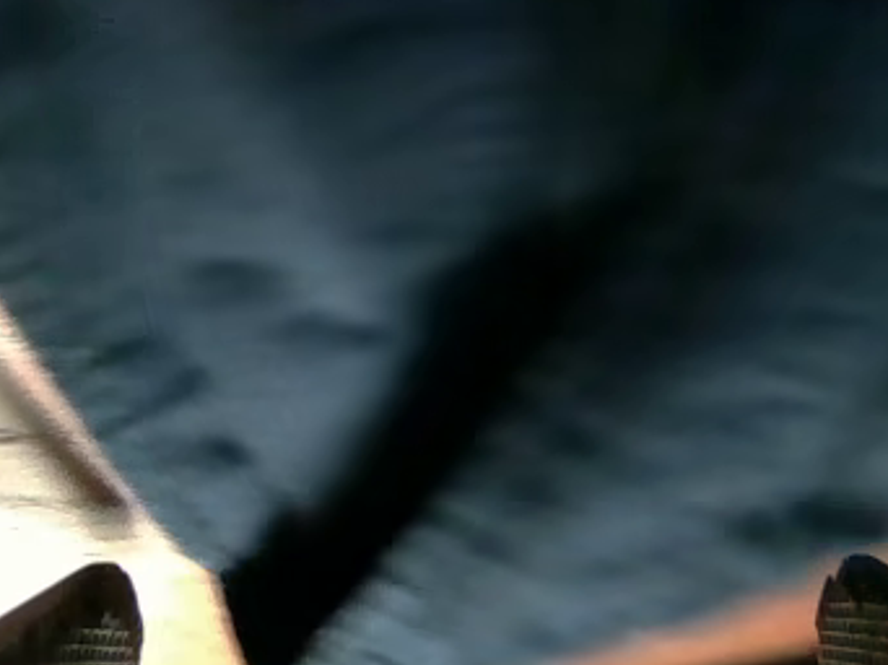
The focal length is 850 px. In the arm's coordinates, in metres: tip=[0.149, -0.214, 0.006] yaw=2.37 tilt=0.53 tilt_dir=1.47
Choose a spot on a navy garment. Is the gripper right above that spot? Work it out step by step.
Navy garment: pixel (598, 203)
Going straight down, the gripper lands at: (426, 472)
Error right in the picture ≈ 0.019 m
Error up in the picture ≈ 0.038 m
Picture right, in the arm's axes = (cos(yaw), sin(yaw)) = (cos(2.37), sin(2.37)) = (-0.717, 0.697)
Picture up, in the arm's axes = (-sin(yaw), cos(yaw)) = (-0.697, -0.717)
Move = error right · picture right + error up · picture up = 0.019 · (-0.717, 0.697) + 0.038 · (-0.697, -0.717) = (-0.040, -0.014) m
Goal = tip + move = (0.149, -0.214) + (-0.040, -0.014) = (0.109, -0.228) m
Length of the move = √((-0.040)² + (-0.014)²) = 0.042 m
Lined up (within 0.02 m)? 0.042 ≥ 0.02, so no
